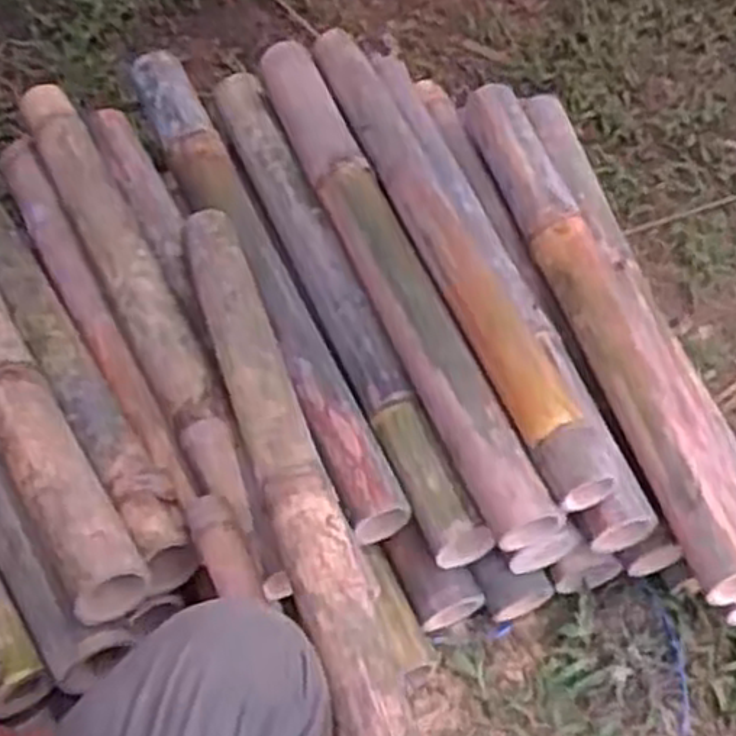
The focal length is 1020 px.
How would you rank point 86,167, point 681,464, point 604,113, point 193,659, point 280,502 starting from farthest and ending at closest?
point 604,113
point 86,167
point 681,464
point 280,502
point 193,659

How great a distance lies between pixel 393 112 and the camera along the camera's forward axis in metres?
1.043

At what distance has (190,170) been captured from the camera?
3.493 feet

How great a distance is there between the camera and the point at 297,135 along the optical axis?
1.046 metres

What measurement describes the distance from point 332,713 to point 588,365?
418mm

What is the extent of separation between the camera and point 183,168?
3.497ft

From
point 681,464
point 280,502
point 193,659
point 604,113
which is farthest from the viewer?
point 604,113

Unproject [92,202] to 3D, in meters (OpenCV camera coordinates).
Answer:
(-0.251, -0.150, 0.946)

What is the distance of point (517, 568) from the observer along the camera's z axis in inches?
34.05

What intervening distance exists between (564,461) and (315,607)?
24.1cm

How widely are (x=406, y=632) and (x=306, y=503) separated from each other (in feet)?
0.715

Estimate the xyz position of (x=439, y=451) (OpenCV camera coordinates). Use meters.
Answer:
(0.060, 0.070, 0.858)

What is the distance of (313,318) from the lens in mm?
985

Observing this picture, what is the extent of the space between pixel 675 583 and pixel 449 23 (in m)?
0.856

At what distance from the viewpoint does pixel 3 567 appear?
2.580ft

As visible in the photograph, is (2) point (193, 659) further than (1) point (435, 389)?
No

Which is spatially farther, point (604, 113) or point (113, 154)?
point (604, 113)

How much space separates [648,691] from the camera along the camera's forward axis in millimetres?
856

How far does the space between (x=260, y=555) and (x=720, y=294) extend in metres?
0.649

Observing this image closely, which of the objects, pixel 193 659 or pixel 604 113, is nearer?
pixel 193 659

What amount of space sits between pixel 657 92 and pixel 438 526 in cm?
79.6

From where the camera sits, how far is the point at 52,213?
995mm

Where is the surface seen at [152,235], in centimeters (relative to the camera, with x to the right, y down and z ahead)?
(-20.3, -12.5, 98.1)
